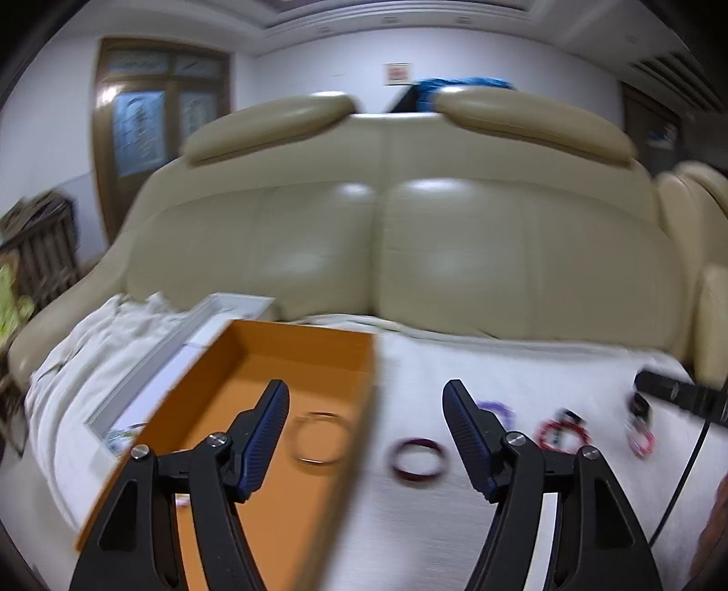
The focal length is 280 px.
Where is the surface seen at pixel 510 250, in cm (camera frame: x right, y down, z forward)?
(21.7, -9.1, 36.4)

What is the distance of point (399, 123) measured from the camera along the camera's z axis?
50.6 cm

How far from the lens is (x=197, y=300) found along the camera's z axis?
19.40 inches

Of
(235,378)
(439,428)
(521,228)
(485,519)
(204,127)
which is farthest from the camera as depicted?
(204,127)

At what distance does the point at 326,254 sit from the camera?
459 mm

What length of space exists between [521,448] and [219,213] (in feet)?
2.100

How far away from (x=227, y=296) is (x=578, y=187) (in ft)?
2.372

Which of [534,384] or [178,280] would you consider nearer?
[534,384]

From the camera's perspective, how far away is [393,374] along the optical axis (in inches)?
13.32

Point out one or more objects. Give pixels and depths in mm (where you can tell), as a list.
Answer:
- thin metal bangle [321,438]
- dark maroon ring bracelet [418,462]
- open orange cardboard box [273,364]: 346 mm
- white towel [501,364]: 337 mm

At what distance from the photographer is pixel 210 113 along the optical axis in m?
2.592

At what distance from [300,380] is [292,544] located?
0.627 ft

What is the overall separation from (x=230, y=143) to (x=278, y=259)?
1.330ft

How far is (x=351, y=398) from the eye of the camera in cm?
29.4

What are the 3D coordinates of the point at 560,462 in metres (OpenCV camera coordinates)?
(0.061, 0.047, 0.061)

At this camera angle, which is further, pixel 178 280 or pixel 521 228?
pixel 178 280

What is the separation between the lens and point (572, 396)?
0.265m

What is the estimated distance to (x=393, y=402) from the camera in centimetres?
29.8
